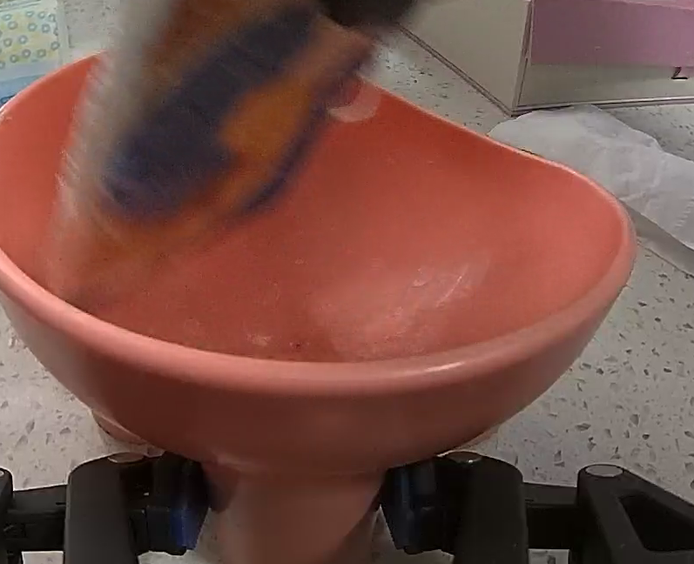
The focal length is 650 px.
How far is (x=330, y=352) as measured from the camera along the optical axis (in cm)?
17.3

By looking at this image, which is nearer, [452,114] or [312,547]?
[312,547]

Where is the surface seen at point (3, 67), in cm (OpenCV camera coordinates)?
(-20.1, -12.7, 32.8)

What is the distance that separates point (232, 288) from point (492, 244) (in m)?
0.070

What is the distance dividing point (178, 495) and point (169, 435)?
0.050ft

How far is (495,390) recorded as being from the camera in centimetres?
8.4

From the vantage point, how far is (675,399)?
19.2 cm

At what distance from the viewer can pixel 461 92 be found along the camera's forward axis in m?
0.353

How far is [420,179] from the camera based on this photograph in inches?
6.79

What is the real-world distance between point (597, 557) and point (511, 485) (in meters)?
0.019

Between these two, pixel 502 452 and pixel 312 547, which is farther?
pixel 502 452

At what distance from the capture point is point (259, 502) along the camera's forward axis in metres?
0.104

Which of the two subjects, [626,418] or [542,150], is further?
[542,150]

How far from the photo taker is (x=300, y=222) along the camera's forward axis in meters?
0.179

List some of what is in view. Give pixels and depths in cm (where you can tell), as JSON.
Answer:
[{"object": "salmon-pink footed bowl", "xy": [368, 328]}, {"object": "crumpled tissue", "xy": [629, 171], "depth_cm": 26.9}, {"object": "pink box", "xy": [656, 41], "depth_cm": 33.2}]

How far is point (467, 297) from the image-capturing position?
0.525ft

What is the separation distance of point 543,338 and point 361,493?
0.042 meters

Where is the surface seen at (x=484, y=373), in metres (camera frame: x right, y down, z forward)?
(0.017, 0.011, 0.079)
